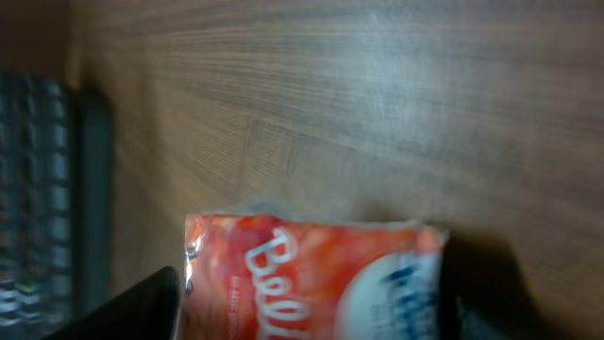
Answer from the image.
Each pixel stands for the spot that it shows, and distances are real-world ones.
distance the spot at x=176, y=129 to the spot at x=494, y=186: 7.7 inches
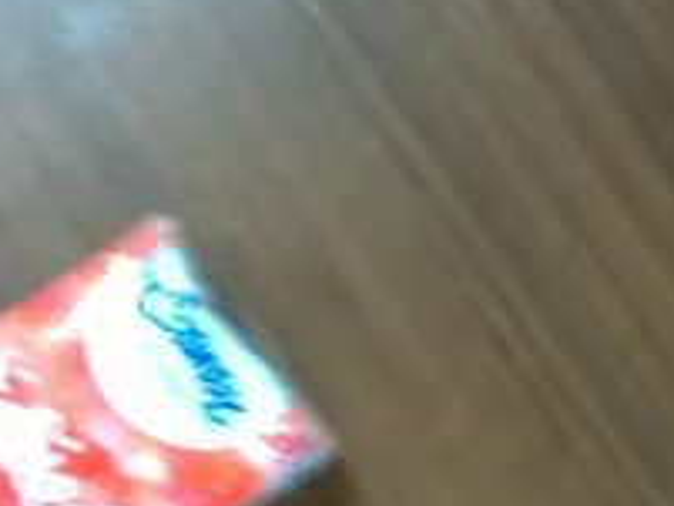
distance the spot at x=632, y=98 to the spot at x=152, y=266: 4.3 inches
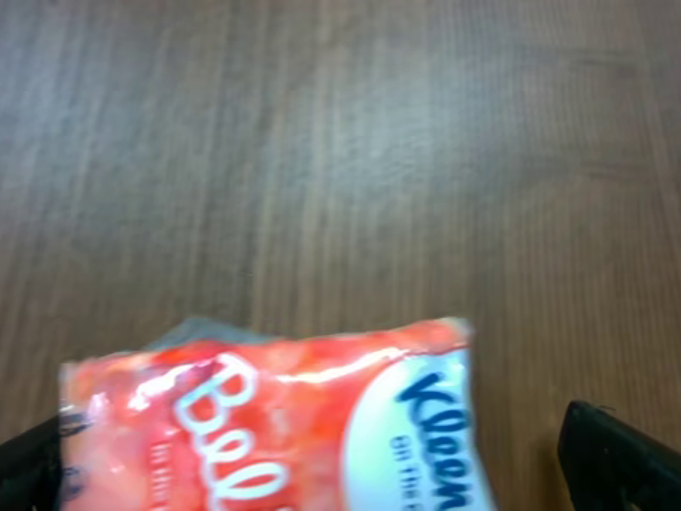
distance the spot at x=292, y=144 to the spot at x=44, y=386: 3.2 inches
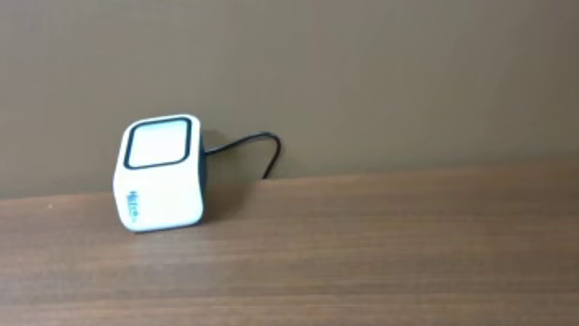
distance the spot at x=535, y=192 to the spot at x=59, y=313: 18.2 inches
